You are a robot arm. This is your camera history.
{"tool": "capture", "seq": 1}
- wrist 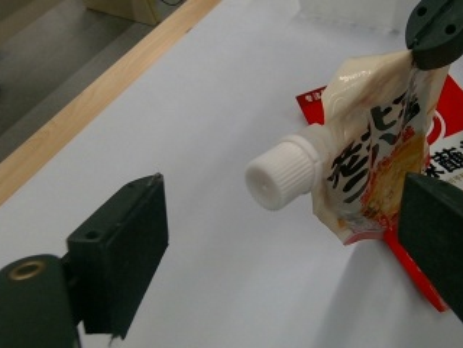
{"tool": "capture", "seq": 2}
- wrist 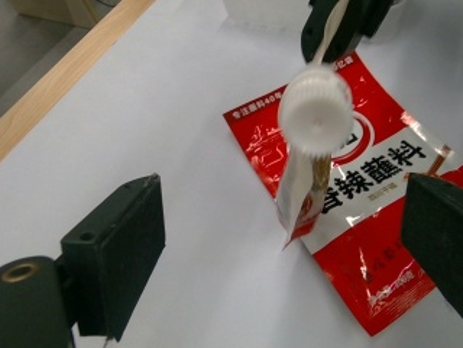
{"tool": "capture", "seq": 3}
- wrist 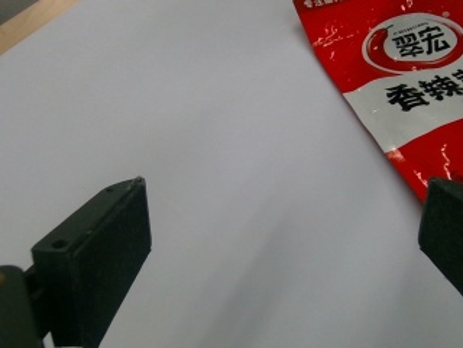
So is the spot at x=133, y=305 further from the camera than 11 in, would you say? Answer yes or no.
no
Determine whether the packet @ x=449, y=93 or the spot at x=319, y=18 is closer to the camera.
the packet @ x=449, y=93
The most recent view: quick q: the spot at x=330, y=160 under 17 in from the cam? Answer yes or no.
yes
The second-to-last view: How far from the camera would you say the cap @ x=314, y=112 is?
approx. 3.4 in
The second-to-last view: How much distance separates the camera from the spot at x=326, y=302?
approx. 8.9 in
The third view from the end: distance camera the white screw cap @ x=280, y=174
approx. 3.6 in
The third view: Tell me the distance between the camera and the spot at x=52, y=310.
approx. 2.6 in
